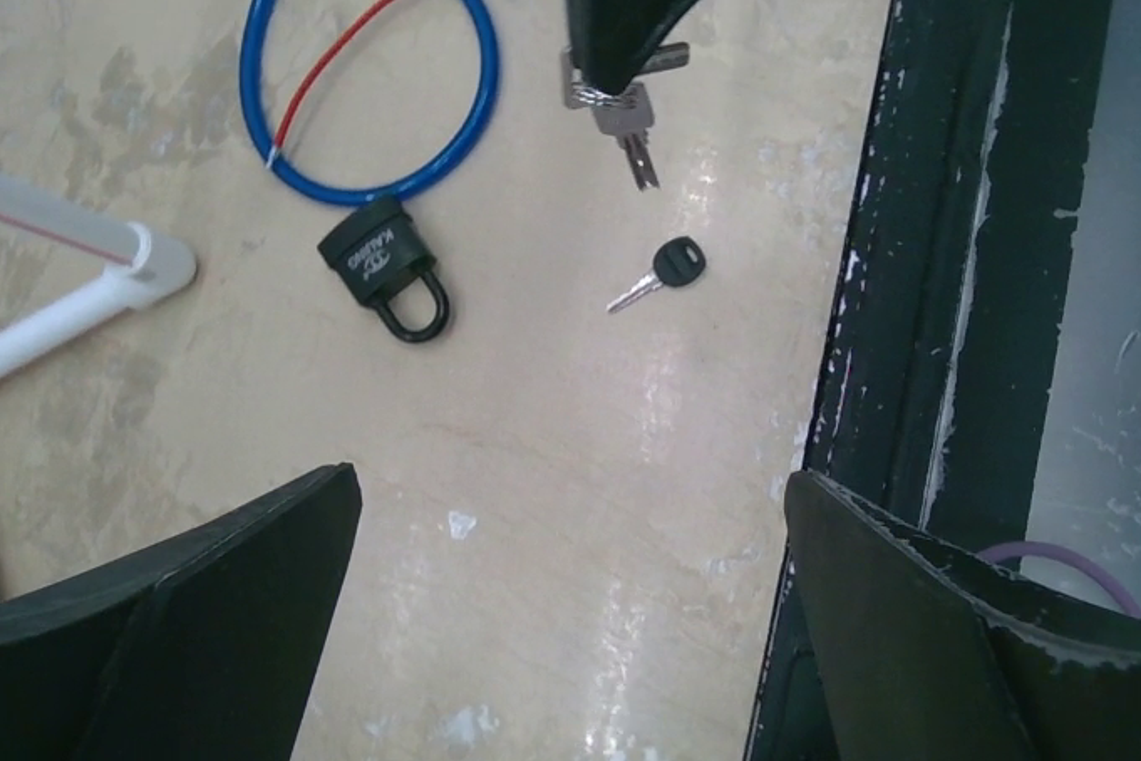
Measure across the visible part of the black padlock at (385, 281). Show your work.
Physical span ≈ 5.1 cm
Endpoints: (359, 303), (426, 248)
Span in pixels = √((426 - 359)² + (303 - 248)²) = 87 px
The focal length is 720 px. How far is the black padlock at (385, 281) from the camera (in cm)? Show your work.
Distance from the camera = focal length · physical span / span in pixels = 720 · 5.1 / 87 = 42.2 cm
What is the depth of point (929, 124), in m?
0.402
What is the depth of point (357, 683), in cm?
40.9
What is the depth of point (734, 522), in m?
0.389
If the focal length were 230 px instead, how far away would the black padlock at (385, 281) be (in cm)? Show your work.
Distance from the camera = focal length · physical span / span in pixels = 230 · 5.1 / 87 = 13.5 cm
